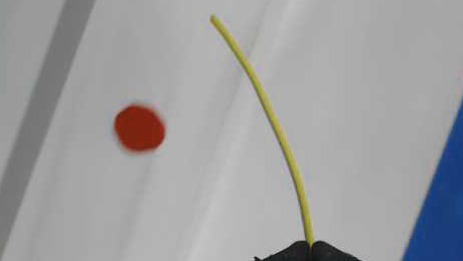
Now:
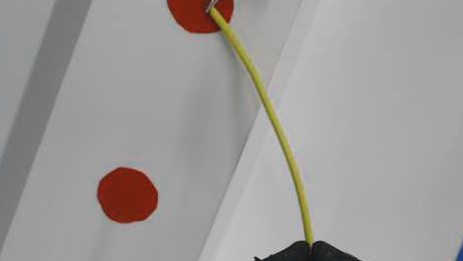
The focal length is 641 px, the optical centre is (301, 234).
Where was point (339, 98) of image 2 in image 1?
[321, 47]
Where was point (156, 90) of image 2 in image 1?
[162, 37]
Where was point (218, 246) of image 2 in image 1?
[219, 181]
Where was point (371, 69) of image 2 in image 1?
[348, 21]
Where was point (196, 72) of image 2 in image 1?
[197, 21]
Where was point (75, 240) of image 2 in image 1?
[95, 169]
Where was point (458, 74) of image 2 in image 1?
[423, 25]
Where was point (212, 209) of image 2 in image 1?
[213, 141]
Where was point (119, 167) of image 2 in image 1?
[131, 105]
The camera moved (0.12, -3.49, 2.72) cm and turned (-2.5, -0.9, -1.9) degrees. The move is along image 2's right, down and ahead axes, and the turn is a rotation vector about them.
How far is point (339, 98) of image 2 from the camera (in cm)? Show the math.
In image 1: (321, 47)
Lens distortion: small
Without the rotation = (321, 47) rotated by (2.5, 0.9, 1.9) degrees = (338, 17)
Parallax in y = 17 − 98 = -81 px
Pixels from centre = 17 − 234 = -217 px
Depth = (focal length × move down − pixels from centre × move ahead) ÷ parallax = (641 × (-3.49) − (-217) × 2.72) ÷ (-81) = (-2237.09 − (-590.24)) ÷ (-81) = -1646.85 ÷ (-81) = 20.3 cm
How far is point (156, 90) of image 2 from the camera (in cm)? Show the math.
In image 1: (162, 37)
Lens distortion: small
Without the rotation = (162, 37) rotated by (2.5, 0.9, 1.9) degrees = (178, 2)
Parallax in y = 2 − 90 = -88 px
Pixels from centre = 2 − 234 = -232 px
Depth = (focal length × move down − pixels from centre × move ahead) ÷ parallax = (641 × (-3.49) − (-232) × 2.72) ÷ (-88) = (-2237.09 − (-631.04)) ÷ (-88) = -1606.05 ÷ (-88) = 18.3 cm
